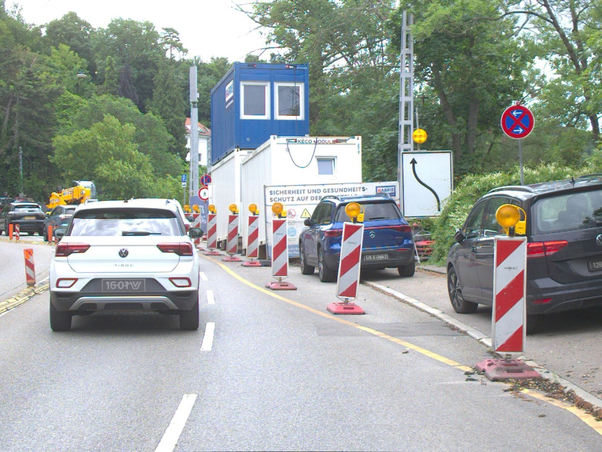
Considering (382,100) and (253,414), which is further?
(382,100)

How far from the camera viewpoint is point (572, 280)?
37.7 feet

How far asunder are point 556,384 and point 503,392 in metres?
0.55

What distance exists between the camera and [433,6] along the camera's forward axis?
35283 millimetres

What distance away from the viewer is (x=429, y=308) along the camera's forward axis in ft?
61.1

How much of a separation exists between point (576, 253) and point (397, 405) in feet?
8.48

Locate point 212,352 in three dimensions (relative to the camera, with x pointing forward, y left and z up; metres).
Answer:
(13.32, 0.92, -1.30)

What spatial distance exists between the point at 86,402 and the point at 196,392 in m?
0.96

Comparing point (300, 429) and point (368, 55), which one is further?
point (368, 55)

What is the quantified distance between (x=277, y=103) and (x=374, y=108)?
315 cm

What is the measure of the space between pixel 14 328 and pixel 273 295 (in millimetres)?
6140

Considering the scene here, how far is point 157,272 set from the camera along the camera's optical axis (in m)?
14.4

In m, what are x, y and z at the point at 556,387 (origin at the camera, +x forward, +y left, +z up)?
(10.92, -2.16, -1.35)

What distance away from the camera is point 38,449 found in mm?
8196

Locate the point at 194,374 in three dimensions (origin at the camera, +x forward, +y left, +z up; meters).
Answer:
(11.49, 0.95, -1.32)

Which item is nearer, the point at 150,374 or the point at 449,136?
the point at 150,374

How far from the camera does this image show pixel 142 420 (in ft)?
30.2

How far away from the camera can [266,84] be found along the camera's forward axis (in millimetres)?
41704

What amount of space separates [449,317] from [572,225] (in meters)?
5.76

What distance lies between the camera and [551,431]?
8907 millimetres

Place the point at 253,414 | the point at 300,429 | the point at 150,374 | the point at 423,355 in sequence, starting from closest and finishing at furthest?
the point at 300,429 → the point at 253,414 → the point at 150,374 → the point at 423,355

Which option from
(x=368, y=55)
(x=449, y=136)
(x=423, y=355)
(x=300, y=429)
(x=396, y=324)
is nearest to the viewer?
(x=300, y=429)

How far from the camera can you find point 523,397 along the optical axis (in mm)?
10440
